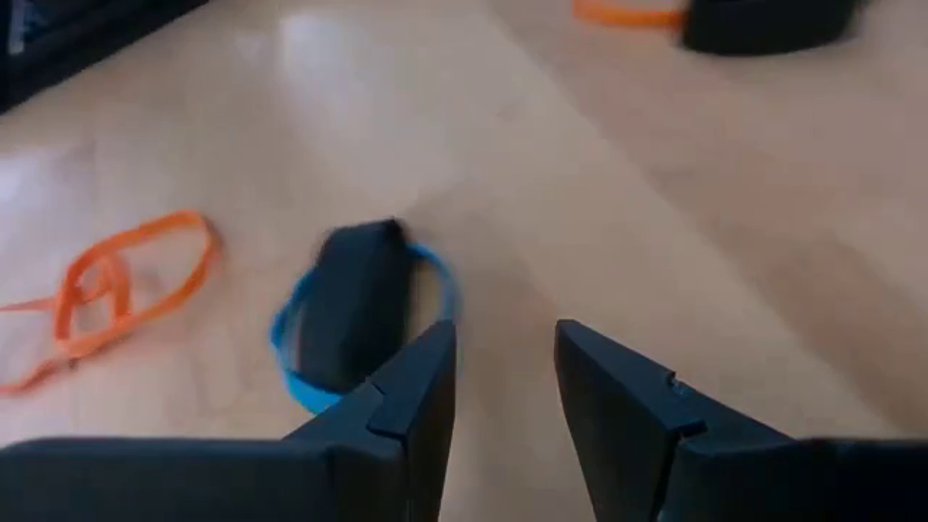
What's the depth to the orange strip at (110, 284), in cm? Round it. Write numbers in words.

eighteen centimetres

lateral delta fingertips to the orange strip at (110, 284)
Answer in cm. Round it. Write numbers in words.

left fifteen centimetres

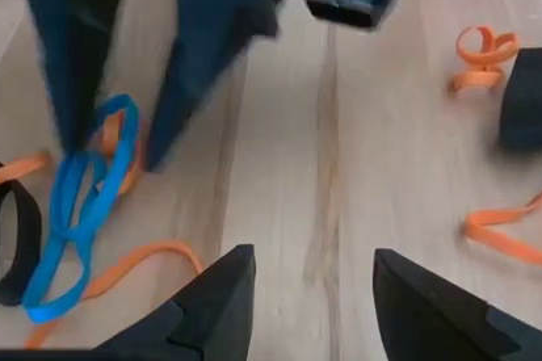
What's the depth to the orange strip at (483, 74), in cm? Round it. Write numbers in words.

twenty centimetres

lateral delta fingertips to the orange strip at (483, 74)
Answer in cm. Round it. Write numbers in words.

right nine centimetres

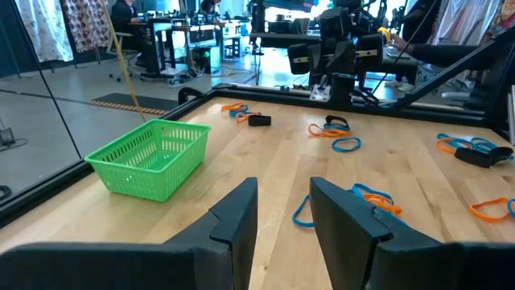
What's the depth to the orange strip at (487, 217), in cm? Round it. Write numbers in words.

thirty-three centimetres

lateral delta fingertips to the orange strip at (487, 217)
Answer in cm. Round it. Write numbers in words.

right twenty-eight centimetres

